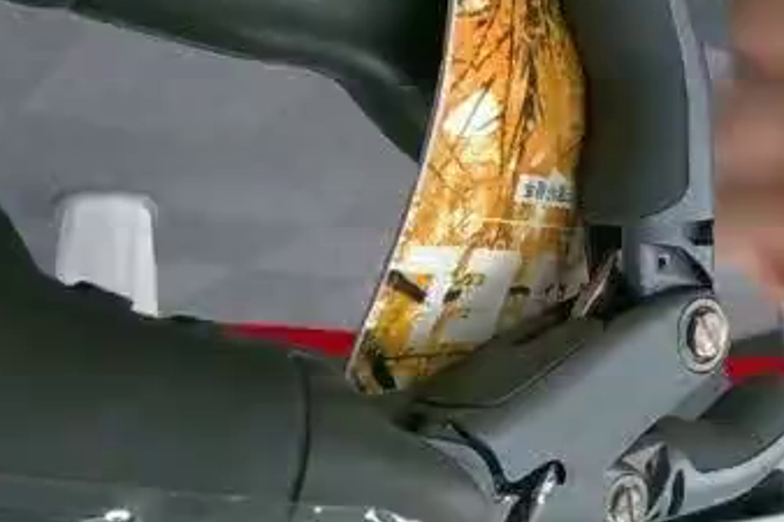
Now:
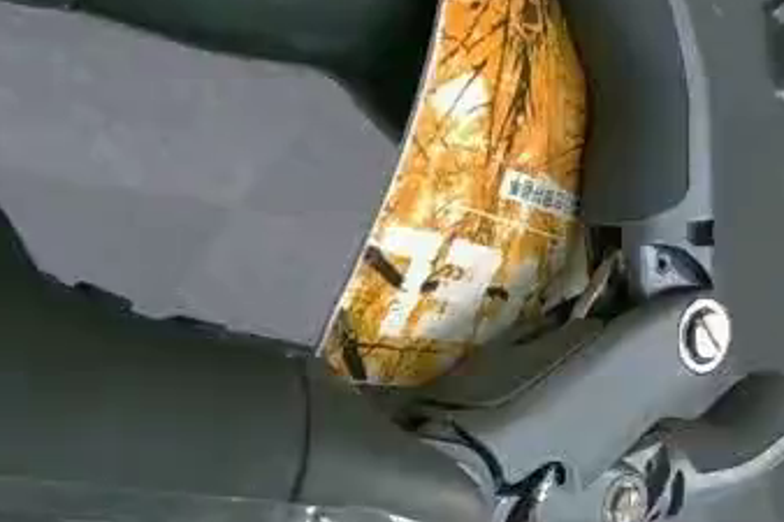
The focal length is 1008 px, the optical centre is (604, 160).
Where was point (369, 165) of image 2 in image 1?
out of view
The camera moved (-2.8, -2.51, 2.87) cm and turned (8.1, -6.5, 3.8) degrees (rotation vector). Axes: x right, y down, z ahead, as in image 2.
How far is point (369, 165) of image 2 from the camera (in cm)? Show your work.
Same point in image 1: out of view, so can't triangulate
Depth by eye ≈ 187.6 cm
